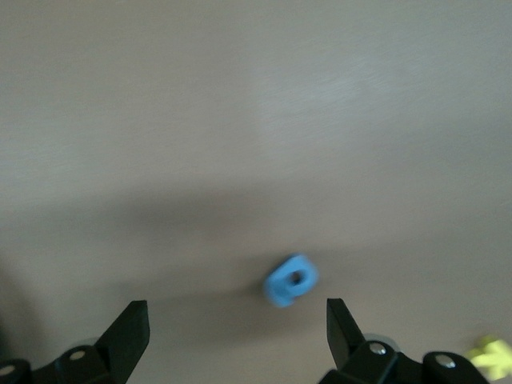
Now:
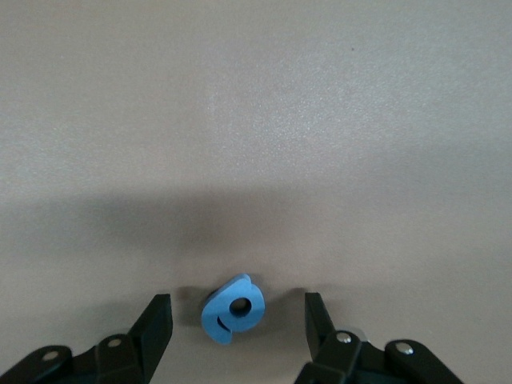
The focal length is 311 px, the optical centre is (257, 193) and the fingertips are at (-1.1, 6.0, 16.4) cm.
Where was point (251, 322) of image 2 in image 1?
[309, 286]
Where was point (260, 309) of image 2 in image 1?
[316, 276]
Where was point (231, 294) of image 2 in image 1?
[288, 269]
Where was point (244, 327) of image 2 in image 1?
[303, 291]
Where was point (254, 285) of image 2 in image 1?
[309, 259]
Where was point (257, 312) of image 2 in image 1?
[313, 278]
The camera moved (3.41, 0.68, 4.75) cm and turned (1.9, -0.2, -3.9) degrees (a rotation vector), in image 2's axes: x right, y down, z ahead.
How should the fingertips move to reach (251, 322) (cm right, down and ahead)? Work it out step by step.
In image 1: (309, 286)
Lens distortion: small
Without the rotation = (309, 286) rotated by (-1.9, 0.2, 3.9) degrees = (304, 301)
Shift in x = 304 - 251 = 53 px
Pixels from centre = 304 - 257 = 47 px
Depth = (focal length · move right - pixels from centre · move ahead) / shift = (311 · 3.41 - 47 · 4.75) / 53 = (1060.51 - 223.25) / 53 = 837.26 / 53 = 15.8 cm
Right of the camera = (x - centre x) · depth / focal length = (251 - 257) · 15.8 / 311 = -0.3 cm
Down from the camera = (y - centre y) · depth / focal length = (322 - 193) · 15.8 / 311 = 6.6 cm
Offset = (right, down, depth) - fingertips = (-0.3, 6.6, 15.8) - (-1.1, 6.0, 16.4) = (0.8, 0.6, -0.6) cm
Is that point where the fingertips would close? yes
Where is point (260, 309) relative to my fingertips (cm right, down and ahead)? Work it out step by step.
In image 1: (316, 276)
Lens distortion: small
Without the rotation = (316, 276) rotated by (-1.9, 0.2, 3.9) degrees = (312, 291)
Shift in x = 312 - 260 = 52 px
Pixels from centre = 312 - 257 = 55 px
Depth = (focal length · move right - pixels from centre · move ahead) / shift = (311 · 3.41 - 55 · 4.75) / 52 = (1060.51 - 261.25) / 52 = 799.26 / 52 = 15.4 cm
Right of the camera = (x - centre x) · depth / focal length = (260 - 257) · 15.4 / 311 = 0.1 cm
Down from the camera = (y - centre y) · depth / focal length = (309 - 193) · 15.4 / 311 = 5.7 cm
Offset = (right, down, depth) - fingertips = (0.1, 5.7, 15.4) - (-1.1, 6.0, 16.4) = (1.2, -0.3, -1.0) cm
Is that point where the fingertips would close? yes
